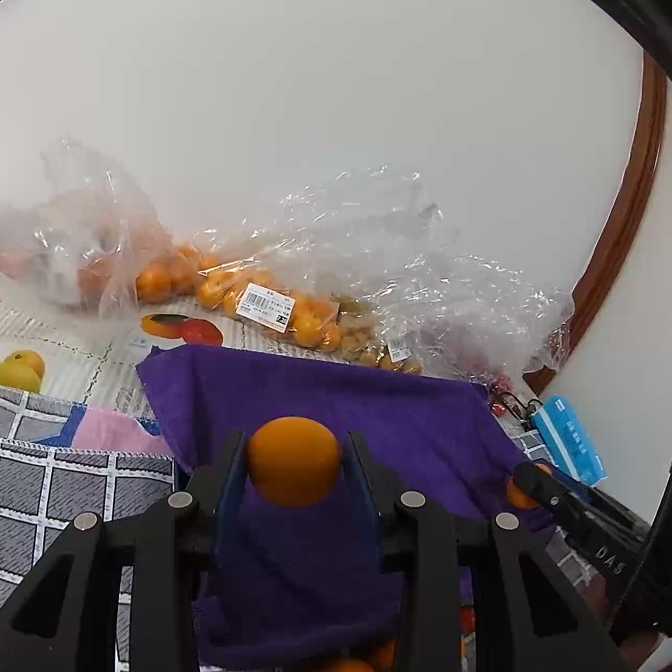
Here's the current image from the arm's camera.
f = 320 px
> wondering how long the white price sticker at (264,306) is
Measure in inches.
Around 2.1 in.
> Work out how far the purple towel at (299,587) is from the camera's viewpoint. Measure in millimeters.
Around 149 mm.
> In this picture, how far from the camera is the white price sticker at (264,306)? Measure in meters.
Around 0.331 m.
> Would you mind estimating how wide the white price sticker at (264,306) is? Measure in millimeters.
Around 37 mm.
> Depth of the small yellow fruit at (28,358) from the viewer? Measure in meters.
Around 0.191 m.
